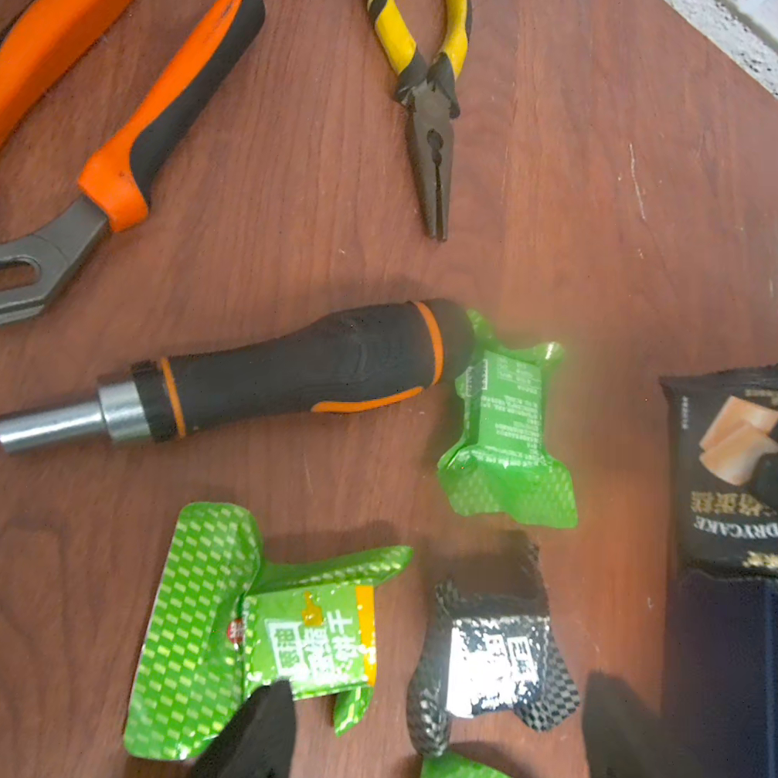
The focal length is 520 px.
<question>If you cut the photo in half but wanted to keep the black packet at (735, 541), which half would you throw away, right or left? Return JSON.</question>
<answer>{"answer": "left"}</answer>
<question>Which way, left or right in the image, would the green packet at (498, 470) be shoved if the black-and-orange screwdriver at (370, 355) were pushed straight into it? Return JSON.</question>
<answer>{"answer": "right"}</answer>
<question>Does the right half of the photo contain more or less of the black packet at (735, 541) than the left half? Return JSON.</question>
<answer>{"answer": "more"}</answer>
<question>If the green packet at (498, 470) were nudged slightly to the right in the image, would the gap between it and the black-and-orange screwdriver at (370, 355) in the photo shrink? Return JSON.</question>
<answer>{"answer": "no"}</answer>
<question>Would a line sliding down from the top of the photo reach the black-and-orange screwdriver at (370, 355) before the black packet at (735, 541)? Return JSON.</question>
<answer>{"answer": "yes"}</answer>
